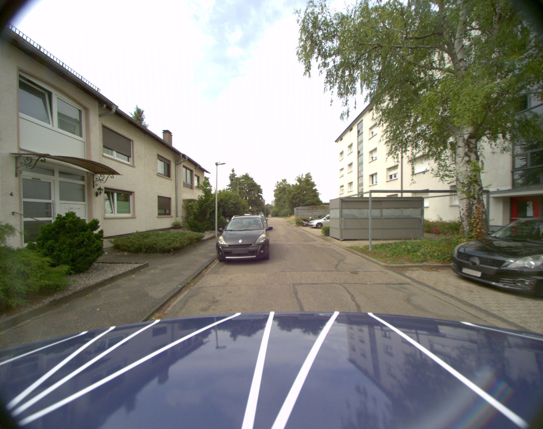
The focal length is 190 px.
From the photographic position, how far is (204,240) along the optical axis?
398 inches

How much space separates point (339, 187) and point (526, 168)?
2384cm

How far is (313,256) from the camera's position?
738 cm

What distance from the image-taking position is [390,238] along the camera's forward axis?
10017 millimetres

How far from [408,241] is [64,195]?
51.6ft

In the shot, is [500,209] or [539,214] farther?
[500,209]

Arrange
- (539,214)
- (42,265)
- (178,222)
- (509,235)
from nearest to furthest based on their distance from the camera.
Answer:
(42,265) < (509,235) < (539,214) < (178,222)

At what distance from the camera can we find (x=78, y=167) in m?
6.63

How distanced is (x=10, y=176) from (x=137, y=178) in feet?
19.3

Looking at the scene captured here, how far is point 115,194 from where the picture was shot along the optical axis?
363 inches

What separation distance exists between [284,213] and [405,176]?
3010 cm

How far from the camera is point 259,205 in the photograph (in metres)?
47.7

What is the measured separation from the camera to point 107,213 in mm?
8928

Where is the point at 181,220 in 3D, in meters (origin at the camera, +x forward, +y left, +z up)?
(15.05, 7.19, -0.29)

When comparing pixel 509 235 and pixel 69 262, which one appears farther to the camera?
pixel 509 235

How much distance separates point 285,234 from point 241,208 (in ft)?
40.7

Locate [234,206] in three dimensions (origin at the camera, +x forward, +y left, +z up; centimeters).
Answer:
(2533, 504, 135)

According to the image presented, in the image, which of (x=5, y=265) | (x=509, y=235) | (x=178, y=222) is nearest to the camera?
(x=5, y=265)

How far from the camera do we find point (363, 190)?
26035mm

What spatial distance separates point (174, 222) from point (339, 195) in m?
26.2

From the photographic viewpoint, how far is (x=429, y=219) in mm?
14242

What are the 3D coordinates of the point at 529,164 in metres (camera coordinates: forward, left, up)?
(9.83, -13.25, 2.66)
